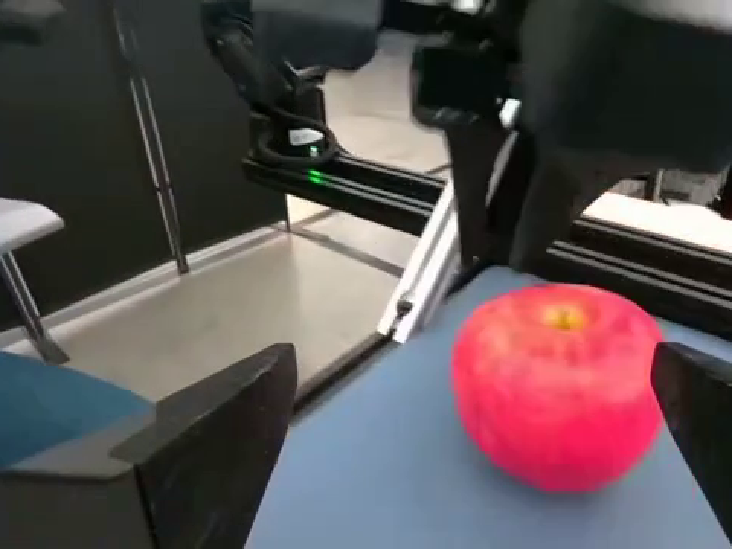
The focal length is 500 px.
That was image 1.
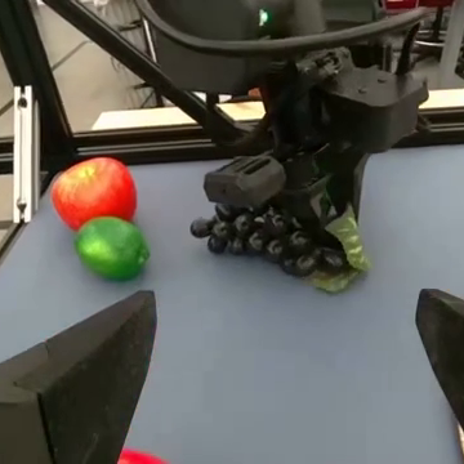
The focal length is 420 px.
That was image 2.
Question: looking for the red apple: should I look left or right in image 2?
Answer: Left.

